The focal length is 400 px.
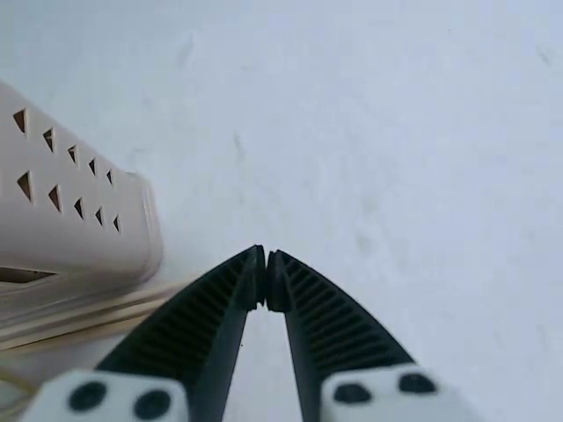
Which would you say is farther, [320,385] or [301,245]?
[301,245]

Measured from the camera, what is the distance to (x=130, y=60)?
0.985 feet

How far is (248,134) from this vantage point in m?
0.272

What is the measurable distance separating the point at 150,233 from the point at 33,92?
15.6 cm

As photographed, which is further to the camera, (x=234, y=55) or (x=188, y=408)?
(x=234, y=55)

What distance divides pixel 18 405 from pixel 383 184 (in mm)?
260

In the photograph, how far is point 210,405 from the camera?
0.290ft

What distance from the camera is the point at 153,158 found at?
0.900 feet

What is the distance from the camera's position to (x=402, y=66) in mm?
275

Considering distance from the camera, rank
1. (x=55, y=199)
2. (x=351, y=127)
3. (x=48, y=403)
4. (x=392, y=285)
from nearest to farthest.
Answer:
(x=48, y=403) → (x=55, y=199) → (x=392, y=285) → (x=351, y=127)

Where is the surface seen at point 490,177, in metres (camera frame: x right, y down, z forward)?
(0.124, -0.021, 0.247)

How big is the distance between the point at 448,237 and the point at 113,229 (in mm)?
190

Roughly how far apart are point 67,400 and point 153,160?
0.729 ft

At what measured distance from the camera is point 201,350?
0.285ft

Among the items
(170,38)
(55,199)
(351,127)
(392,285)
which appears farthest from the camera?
(170,38)

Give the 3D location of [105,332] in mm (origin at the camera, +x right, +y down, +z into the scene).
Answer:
(-113, 74, 242)

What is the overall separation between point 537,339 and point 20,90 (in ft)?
1.277

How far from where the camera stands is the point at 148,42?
303mm

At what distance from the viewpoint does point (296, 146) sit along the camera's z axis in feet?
0.872

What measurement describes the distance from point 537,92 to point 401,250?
5.49 inches

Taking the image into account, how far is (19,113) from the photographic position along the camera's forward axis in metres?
0.153

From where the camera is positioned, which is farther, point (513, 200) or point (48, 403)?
point (513, 200)

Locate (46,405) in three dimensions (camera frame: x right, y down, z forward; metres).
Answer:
(-0.042, 0.034, 0.069)
